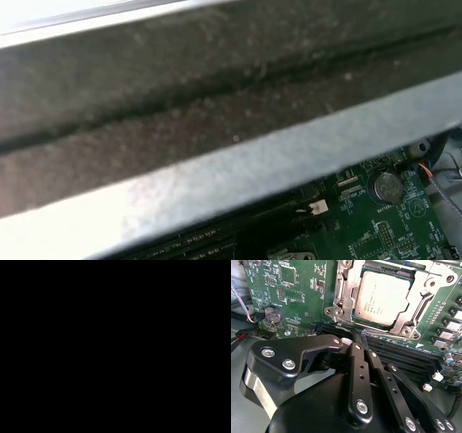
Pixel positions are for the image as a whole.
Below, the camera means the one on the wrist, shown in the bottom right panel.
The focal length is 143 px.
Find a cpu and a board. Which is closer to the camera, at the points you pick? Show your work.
Cpu: pixel (382, 296), depth ~ 12.2 cm
Board: pixel (303, 296), depth ~ 14.9 cm
Depths: 12.2 < 14.9
Closer: cpu
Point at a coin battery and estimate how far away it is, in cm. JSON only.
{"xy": [273, 315], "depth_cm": 16.6}
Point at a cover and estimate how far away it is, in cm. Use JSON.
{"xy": [345, 289], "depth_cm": 12.8}
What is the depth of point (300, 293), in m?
0.148
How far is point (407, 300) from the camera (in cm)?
12.0
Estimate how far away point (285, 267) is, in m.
0.136
